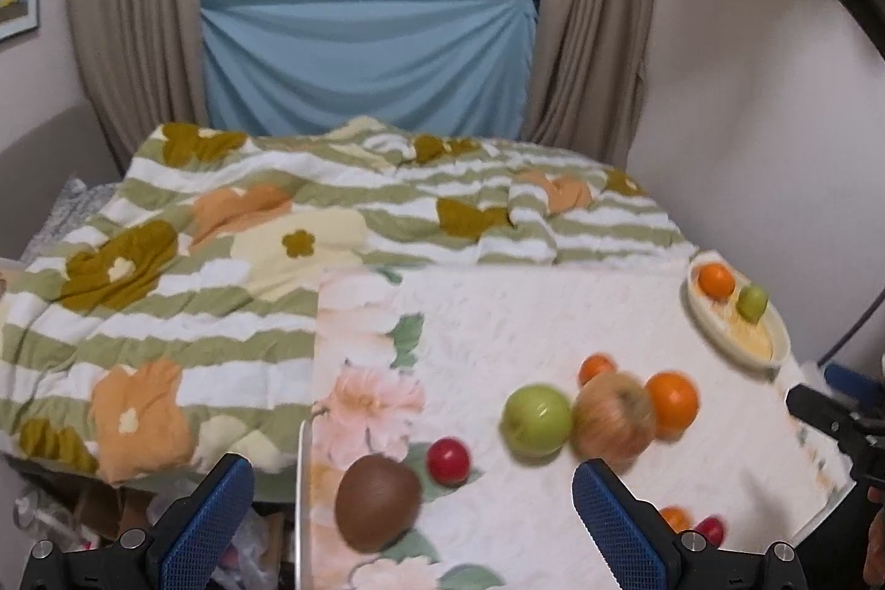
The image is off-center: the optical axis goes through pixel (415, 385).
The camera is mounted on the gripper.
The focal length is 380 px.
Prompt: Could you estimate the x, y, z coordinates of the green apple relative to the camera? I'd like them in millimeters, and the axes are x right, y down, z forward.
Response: 85, 49, 253

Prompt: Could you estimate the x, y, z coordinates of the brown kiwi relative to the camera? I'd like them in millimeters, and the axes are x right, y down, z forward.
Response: -23, 94, 219

